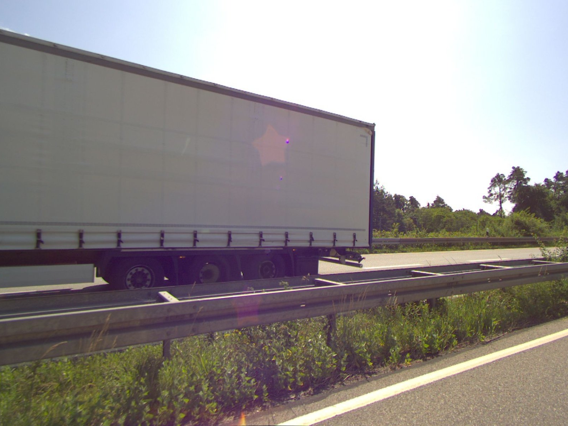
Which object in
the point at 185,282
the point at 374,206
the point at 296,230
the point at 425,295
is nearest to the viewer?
the point at 425,295

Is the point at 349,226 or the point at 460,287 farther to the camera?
the point at 349,226

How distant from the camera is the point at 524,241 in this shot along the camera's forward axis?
2584 centimetres

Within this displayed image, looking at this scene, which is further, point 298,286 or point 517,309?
point 517,309

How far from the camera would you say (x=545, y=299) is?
636 cm

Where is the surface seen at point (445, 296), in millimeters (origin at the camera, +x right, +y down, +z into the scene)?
(2299, 1145, 5033)

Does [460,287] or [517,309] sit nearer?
[460,287]

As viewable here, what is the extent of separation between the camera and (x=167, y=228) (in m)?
6.17

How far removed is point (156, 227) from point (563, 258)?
8989 mm

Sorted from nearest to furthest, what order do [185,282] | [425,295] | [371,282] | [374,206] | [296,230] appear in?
[425,295] < [371,282] < [296,230] < [185,282] < [374,206]

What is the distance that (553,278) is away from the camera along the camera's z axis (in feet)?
22.1

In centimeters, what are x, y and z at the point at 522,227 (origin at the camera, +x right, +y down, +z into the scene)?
(1818, 105, 2723)

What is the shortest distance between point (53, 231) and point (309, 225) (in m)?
4.90

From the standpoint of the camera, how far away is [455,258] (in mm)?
15020

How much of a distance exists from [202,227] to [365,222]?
4.36 metres

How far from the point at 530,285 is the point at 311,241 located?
4.18 metres

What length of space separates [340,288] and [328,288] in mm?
178

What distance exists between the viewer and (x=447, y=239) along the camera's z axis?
68.7 ft

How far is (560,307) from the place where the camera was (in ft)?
20.5

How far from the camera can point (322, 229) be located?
27.0ft

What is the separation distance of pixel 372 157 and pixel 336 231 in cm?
211

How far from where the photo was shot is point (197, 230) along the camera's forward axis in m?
6.50

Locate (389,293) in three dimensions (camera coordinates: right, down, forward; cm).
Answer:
(134, 97, 445)
